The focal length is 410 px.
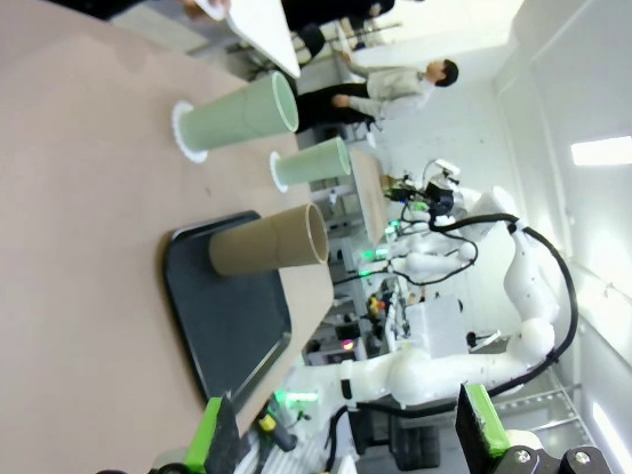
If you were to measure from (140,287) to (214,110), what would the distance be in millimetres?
271

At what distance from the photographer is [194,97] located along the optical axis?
0.65 metres

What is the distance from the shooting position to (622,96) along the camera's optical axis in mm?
2277

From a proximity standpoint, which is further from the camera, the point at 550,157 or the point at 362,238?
the point at 550,157

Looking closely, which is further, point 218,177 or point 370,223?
point 370,223

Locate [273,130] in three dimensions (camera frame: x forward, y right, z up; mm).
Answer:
(567, -58, 148)

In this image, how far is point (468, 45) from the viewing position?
3.85 m

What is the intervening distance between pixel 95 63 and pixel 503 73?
4889mm

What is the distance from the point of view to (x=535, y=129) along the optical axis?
12.861 feet

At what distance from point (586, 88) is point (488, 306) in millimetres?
2715

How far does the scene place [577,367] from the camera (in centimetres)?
362.6

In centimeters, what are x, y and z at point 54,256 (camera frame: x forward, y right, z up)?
(32.9, -23.8, -1.5)

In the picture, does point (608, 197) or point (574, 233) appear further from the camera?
point (574, 233)

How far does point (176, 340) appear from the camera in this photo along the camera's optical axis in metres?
0.48

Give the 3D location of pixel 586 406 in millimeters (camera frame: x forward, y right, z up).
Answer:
(3358, 2749, -1681)

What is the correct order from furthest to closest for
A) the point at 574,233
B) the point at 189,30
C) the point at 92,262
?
the point at 574,233
the point at 189,30
the point at 92,262

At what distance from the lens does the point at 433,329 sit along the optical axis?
8.436 ft

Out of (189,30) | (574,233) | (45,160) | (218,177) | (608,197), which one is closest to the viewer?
(45,160)

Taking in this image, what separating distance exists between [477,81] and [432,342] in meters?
3.57

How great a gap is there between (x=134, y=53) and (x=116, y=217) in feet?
0.81

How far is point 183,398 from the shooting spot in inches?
18.18

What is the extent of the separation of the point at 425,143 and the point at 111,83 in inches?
190.58

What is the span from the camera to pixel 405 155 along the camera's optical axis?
499.2cm
